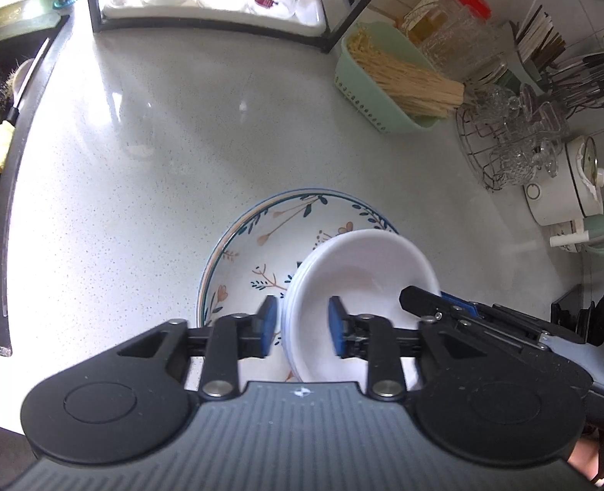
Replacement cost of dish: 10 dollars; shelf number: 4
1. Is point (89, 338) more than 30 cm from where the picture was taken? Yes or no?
no
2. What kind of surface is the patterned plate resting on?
It is resting on a smooth, shiny, light grey countertop with fine speckles.
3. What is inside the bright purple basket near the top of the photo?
The basket is pale green, not purple, and it holds a bundle of thin, tan sticks or noodles.
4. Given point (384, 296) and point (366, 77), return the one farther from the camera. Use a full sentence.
Ranking point (384, 296) and point (366, 77) by depth, the farther comes out as point (366, 77).
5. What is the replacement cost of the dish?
10 dollars
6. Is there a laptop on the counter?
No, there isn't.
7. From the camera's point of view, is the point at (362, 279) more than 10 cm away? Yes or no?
yes
